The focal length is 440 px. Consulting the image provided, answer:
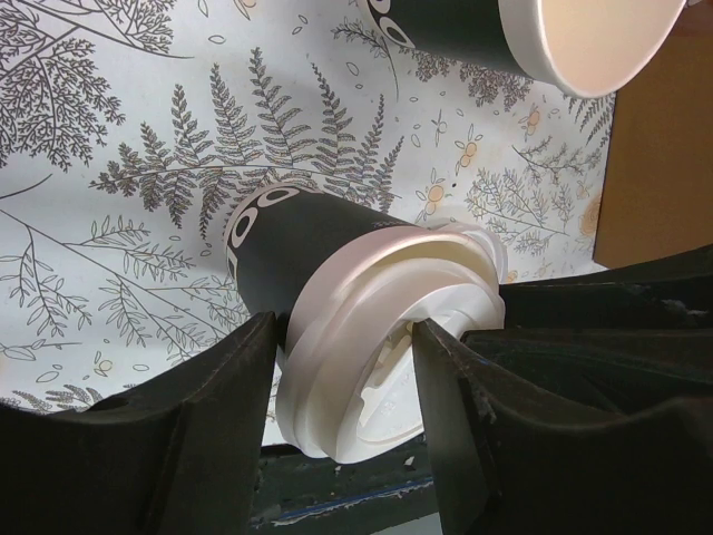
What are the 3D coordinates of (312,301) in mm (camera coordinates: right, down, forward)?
(-10, 9, 129)

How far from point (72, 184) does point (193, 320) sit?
8.6 centimetres

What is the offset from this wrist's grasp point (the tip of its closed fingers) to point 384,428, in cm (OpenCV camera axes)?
(1.4, 3.8, 0.5)

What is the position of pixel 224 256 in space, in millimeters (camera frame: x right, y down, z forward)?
(-62, -7, 221)

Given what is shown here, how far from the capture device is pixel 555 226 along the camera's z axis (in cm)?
37.6

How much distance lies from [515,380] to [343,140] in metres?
0.171

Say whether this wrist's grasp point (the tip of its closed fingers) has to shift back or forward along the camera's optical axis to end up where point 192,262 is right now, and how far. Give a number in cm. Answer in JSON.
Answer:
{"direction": "forward", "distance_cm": 6.3}

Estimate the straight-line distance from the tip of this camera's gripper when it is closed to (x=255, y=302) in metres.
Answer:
0.038

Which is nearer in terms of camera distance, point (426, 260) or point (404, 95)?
point (426, 260)

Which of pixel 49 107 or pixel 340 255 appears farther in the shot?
pixel 49 107

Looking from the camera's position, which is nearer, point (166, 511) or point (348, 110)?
point (166, 511)

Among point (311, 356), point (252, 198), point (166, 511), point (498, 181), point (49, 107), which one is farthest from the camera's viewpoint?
point (498, 181)

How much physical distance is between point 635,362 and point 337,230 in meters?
0.100

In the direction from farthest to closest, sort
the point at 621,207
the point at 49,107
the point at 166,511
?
the point at 621,207
the point at 49,107
the point at 166,511

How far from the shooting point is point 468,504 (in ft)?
0.257

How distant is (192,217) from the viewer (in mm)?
203

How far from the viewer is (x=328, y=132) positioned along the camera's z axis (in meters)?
0.223

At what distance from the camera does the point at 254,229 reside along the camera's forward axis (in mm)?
182

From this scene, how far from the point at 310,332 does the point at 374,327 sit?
0.061 feet

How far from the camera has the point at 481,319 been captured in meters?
0.157

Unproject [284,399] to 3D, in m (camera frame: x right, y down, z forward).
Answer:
(-0.019, 0.039, 0.132)

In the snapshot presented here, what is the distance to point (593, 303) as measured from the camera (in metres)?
0.158

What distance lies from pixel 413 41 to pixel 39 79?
0.475ft

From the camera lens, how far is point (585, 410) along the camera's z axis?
0.069m

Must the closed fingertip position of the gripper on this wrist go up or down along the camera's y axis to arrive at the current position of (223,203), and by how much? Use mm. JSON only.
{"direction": "up", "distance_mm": 51}

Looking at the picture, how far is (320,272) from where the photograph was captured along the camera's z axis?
0.133 meters

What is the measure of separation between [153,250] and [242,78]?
0.284 feet
